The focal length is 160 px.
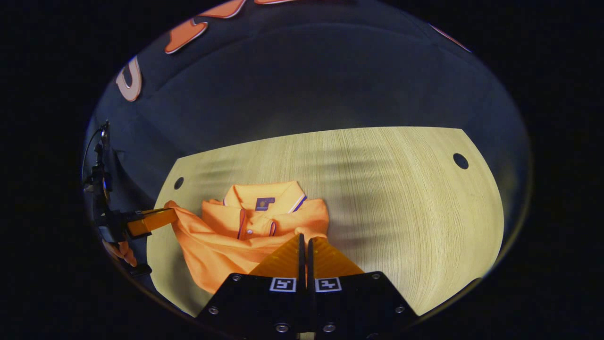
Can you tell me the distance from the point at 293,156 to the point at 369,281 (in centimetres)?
32.1

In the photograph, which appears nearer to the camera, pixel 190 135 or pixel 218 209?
pixel 218 209

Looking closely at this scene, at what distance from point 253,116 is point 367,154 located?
28.1cm

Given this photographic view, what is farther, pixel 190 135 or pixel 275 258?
pixel 190 135

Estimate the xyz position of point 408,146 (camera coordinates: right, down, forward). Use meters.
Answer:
(0.250, -0.073, 0.289)

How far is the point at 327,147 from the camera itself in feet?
1.14

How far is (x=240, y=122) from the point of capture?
0.34 metres

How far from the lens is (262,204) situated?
11.35 inches

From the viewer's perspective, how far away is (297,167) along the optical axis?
0.33 m

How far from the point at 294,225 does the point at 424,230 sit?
22.4 centimetres

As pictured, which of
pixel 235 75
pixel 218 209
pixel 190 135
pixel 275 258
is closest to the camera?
pixel 275 258

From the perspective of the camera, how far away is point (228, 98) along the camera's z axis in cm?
26.8

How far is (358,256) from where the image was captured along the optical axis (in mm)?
185

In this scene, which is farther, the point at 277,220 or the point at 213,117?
the point at 213,117

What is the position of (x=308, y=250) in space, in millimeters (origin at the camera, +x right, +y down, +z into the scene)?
(4, 72, 110)

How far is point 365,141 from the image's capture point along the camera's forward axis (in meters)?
0.33

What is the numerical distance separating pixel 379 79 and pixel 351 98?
8.0 centimetres

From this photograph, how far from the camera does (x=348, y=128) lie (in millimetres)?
364

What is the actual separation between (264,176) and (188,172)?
1.046 ft

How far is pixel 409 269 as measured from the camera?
0.14 meters

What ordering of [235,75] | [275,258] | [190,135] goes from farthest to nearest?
[190,135], [235,75], [275,258]

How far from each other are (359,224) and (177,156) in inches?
26.10

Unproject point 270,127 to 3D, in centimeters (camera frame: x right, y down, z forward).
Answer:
(-8.3, -13.6, 36.8)
